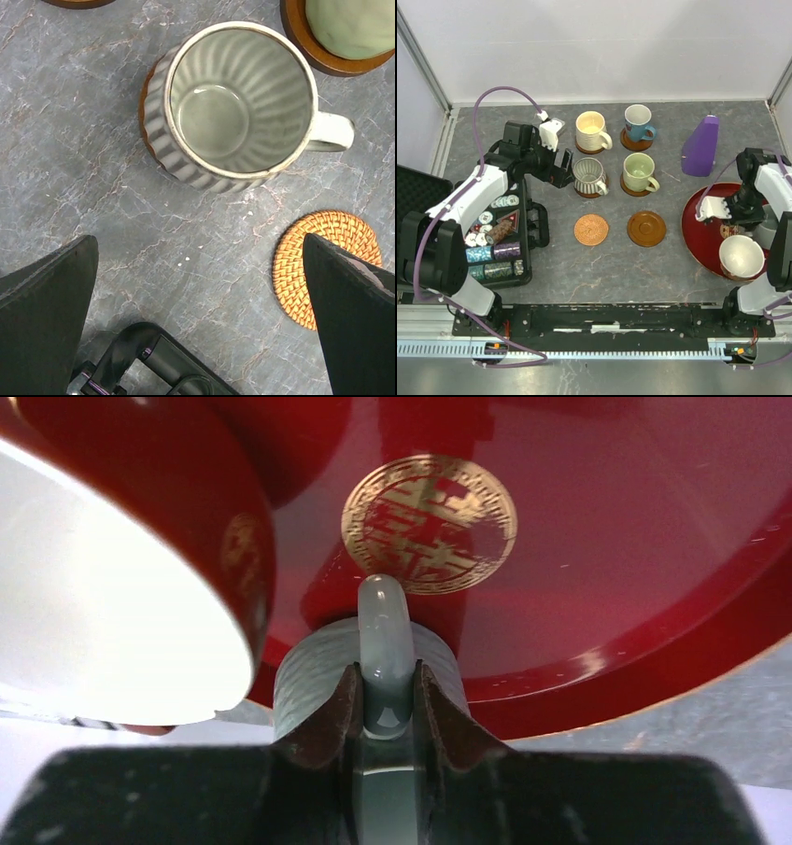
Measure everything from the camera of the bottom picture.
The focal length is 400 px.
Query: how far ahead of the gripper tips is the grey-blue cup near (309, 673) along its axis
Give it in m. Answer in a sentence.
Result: Along where the gripper points, the separation between its tips and the grey-blue cup near (309, 673) is 0.016 m.
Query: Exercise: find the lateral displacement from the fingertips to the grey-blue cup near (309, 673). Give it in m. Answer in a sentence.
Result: The arm's lateral step to align the jaws with the grey-blue cup near (309, 673) is 0.036 m left.
